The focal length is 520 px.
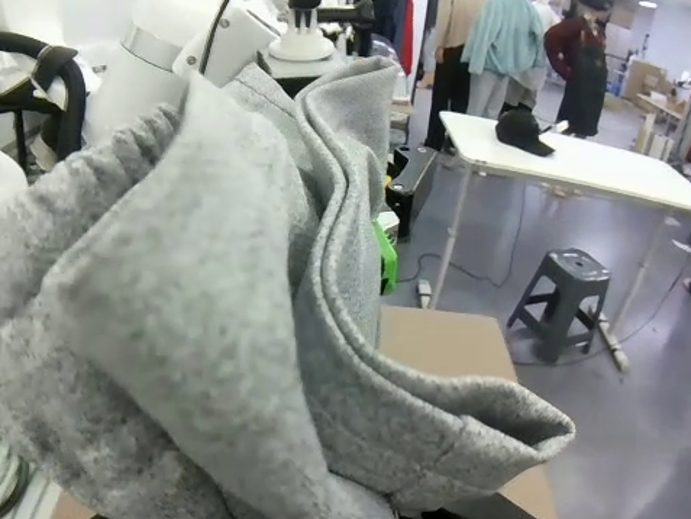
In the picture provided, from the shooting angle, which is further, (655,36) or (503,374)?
(655,36)

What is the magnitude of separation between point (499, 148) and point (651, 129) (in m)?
3.37

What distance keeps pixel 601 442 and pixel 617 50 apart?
5.04m

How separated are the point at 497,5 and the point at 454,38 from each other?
1.866ft

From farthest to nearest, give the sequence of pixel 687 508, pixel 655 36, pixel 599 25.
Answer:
pixel 655 36 > pixel 599 25 > pixel 687 508

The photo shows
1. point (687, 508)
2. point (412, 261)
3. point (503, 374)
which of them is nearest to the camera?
point (503, 374)

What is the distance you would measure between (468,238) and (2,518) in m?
2.90

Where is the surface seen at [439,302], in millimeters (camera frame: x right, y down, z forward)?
(454, 204, 2490)

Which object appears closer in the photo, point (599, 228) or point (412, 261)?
point (412, 261)

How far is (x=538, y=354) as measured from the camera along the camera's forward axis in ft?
7.35

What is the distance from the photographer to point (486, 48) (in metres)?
3.46

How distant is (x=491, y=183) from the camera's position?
4017 mm

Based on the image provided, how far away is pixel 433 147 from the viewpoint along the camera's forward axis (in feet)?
14.76

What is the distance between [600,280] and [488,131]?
31.07 inches

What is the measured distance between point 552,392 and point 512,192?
2.20 metres

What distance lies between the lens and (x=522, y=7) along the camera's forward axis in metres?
3.31

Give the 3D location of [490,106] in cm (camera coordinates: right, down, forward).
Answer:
(110.7, -115.8, 377.5)

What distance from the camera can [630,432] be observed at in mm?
1862

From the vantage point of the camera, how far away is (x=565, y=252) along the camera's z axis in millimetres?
2217

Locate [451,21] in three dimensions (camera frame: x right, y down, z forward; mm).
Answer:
(838, -1851, 3745)

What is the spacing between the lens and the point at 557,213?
12.059 feet

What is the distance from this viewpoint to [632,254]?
330.3cm

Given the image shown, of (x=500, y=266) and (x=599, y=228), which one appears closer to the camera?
(x=500, y=266)
